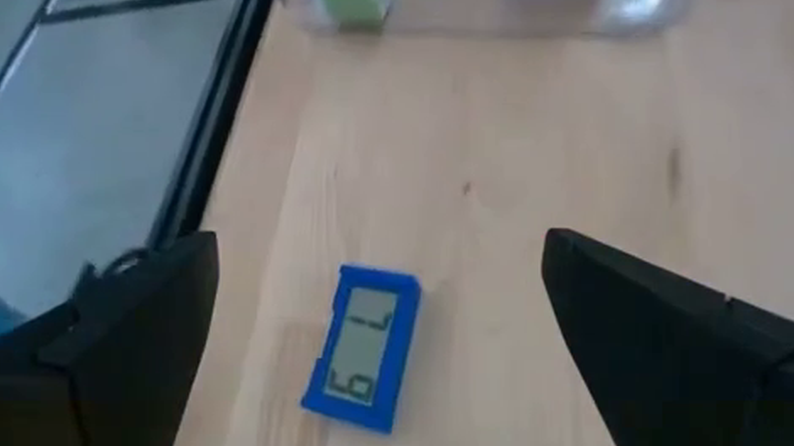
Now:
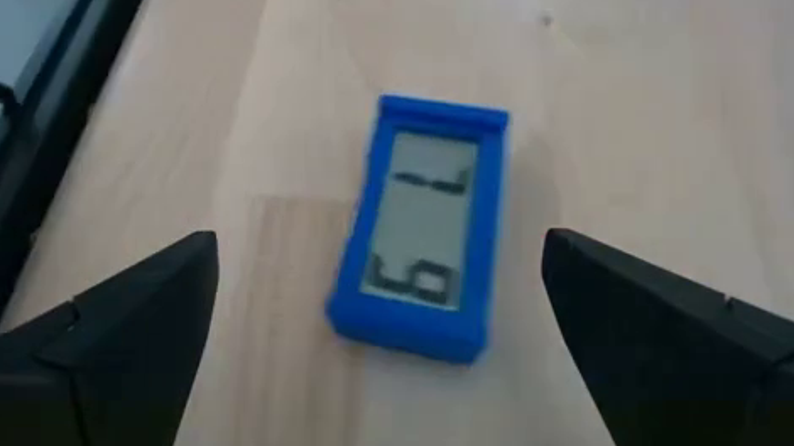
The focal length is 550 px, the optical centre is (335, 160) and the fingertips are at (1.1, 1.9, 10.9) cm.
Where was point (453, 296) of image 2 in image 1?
[370, 396]
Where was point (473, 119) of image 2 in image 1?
[394, 281]
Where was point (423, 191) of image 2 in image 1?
[363, 328]
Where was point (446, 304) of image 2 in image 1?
[367, 401]
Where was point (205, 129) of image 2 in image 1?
[251, 272]
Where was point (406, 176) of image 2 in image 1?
[354, 318]
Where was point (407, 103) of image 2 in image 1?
[357, 271]
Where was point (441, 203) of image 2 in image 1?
[372, 336]
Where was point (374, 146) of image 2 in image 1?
[336, 298]
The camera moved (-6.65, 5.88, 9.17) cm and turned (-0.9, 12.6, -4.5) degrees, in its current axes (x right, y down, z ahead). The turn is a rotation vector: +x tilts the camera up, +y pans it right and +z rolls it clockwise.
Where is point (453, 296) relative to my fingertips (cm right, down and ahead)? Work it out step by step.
In image 1: (370, 396)
Lens distortion: small
With the camera's turn undone = (370, 396) rotated by (0.9, -12.6, 4.5) degrees = (230, 386)
Parallax in x = 230 - 453 = -223 px
Pixels from centre = 230 - 335 = -105 px
Depth = (focal length × move right - pixels from centre × move ahead) / parallax = (550 × (-6.65) - (-105) × 9.17) / (-223) = (-3657.5 - (-962.85)) / (-223) = -2694.65 / (-223) = 12.1 cm
Right of the camera = (x - centre x) × depth / focal length = (453 - 335) × 12.1 / 550 = 2.6 cm
Down from the camera = (y - centre y) × depth / focal length = (296 - 160) × 12.1 / 550 = 3.0 cm
From the fingertips = (right, down, depth) - fingertips = (2.6, 3.0, 12.1) - (1.1, 1.9, 10.9) = (1.5, 1.1, 1.2) cm
Between the fingers? maybe
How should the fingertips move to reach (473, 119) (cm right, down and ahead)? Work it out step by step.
In image 1: (394, 281)
Lens distortion: small
With the camera's turn undone = (394, 281) rotated by (0.9, -12.6, 4.5) degrees = (263, 272)
Parallax in x = 263 - 473 = -210 px
Pixels from centre = 263 - 335 = -72 px
Depth = (focal length × move right - pixels from centre × move ahead) / parallax = (550 × (-6.65) - (-72) × 9.17) / (-210) = (-3657.5 - (-660.24)) / (-210) = -2997.26 / (-210) = 14.3 cm
Right of the camera = (x - centre x) × depth / focal length = (473 - 335) × 14.3 / 550 = 3.6 cm
Down from the camera = (y - centre y) × depth / focal length = (119 - 160) × 14.3 / 550 = -1.1 cm
From the fingertips = (right, down, depth) - fingertips = (3.6, -1.1, 14.3) - (1.1, 1.9, 10.9) = (2.5, -3.0, 3.4) cm
Between the fingers? no
